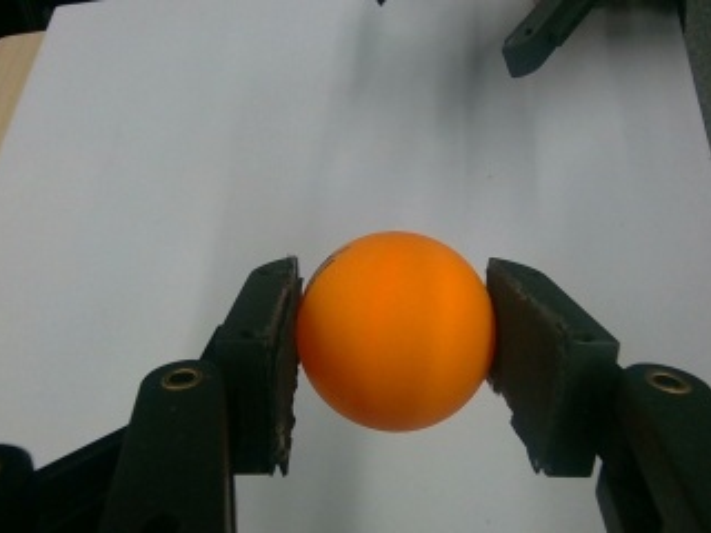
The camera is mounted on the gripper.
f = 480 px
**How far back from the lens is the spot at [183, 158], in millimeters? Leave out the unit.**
348

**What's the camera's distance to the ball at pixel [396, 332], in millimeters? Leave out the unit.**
75

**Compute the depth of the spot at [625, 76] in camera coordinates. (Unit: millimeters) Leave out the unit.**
304

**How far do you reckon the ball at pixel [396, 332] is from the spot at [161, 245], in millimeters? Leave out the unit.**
285

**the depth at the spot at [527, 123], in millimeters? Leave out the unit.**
305

